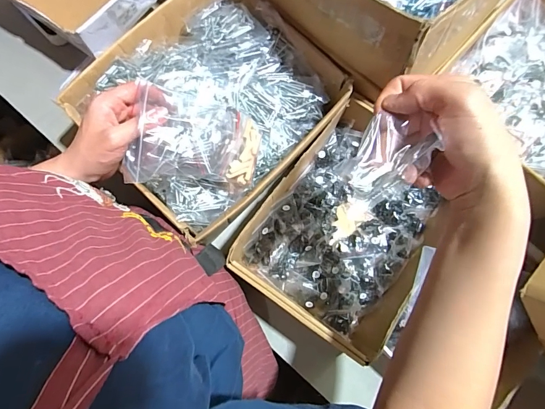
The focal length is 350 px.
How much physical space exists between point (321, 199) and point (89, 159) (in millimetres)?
310

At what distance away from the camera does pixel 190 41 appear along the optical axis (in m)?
0.494

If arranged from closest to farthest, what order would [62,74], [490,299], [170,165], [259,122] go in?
[490,299], [170,165], [259,122], [62,74]

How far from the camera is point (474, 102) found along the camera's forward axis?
9.11 inches

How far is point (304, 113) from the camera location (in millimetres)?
509

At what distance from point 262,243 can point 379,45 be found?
0.296 m

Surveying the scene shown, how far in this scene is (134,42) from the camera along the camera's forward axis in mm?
476

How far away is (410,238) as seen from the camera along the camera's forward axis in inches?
19.59

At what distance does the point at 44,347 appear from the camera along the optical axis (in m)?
0.163

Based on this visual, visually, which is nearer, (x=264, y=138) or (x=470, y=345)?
(x=470, y=345)

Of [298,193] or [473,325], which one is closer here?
[473,325]

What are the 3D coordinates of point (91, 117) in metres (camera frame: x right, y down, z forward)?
(-0.192, -0.092, 0.367)

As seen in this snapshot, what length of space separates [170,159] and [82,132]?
0.308 feet

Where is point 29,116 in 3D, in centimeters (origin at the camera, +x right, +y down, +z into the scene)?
(-39.8, -14.4, 56.6)

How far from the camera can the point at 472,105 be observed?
23.1 cm

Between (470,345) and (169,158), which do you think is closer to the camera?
(470,345)

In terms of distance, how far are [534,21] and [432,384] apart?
1.969ft

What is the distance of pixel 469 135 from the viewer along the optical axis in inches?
9.20

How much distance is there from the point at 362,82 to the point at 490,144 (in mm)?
260

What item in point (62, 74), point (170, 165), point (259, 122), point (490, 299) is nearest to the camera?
point (490, 299)

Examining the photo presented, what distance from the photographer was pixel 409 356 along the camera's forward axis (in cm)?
27.7

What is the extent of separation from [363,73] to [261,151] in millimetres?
169

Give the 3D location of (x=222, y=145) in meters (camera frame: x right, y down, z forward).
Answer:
(-0.058, -0.069, 0.405)
